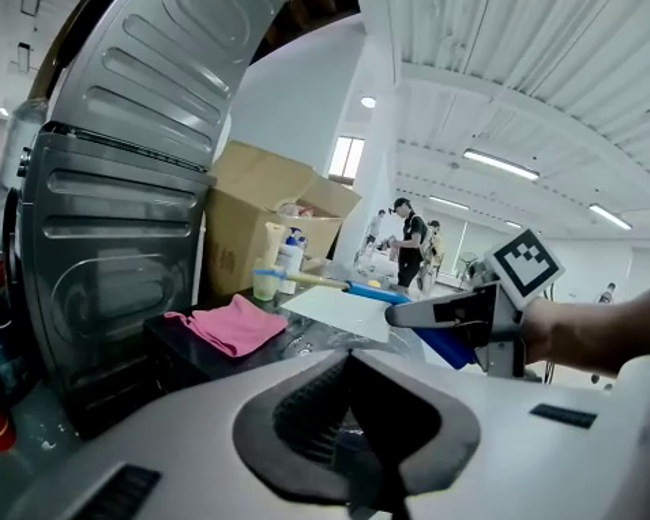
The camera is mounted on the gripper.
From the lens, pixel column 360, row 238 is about 2.08 metres away.
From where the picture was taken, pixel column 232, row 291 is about 0.73 metres away.
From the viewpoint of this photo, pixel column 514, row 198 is 3.14 metres away.
